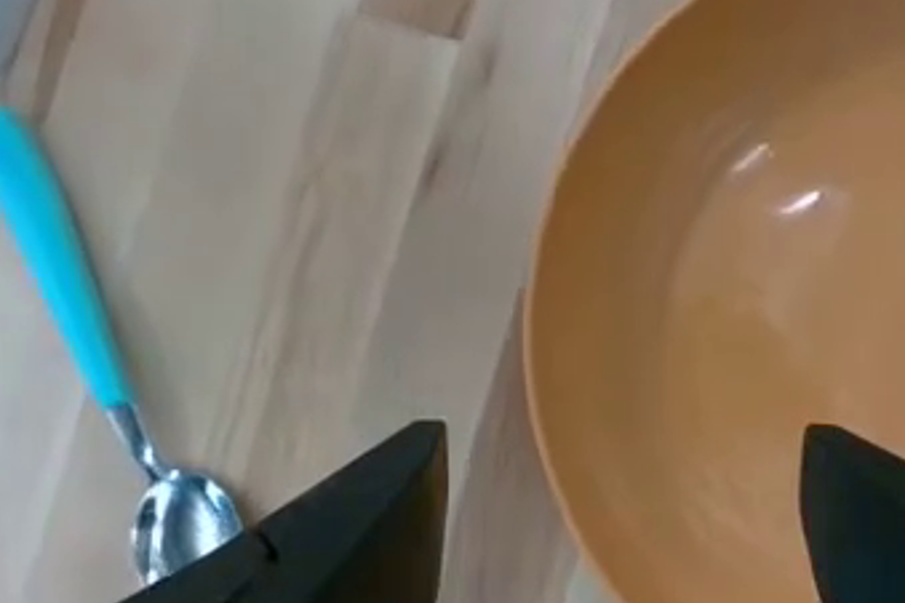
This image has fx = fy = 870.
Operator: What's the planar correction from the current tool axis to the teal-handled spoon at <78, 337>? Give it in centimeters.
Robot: Left 17.3 cm, down 4.9 cm.
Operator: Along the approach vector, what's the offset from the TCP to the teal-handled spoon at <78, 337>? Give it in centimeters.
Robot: 17.1 cm.
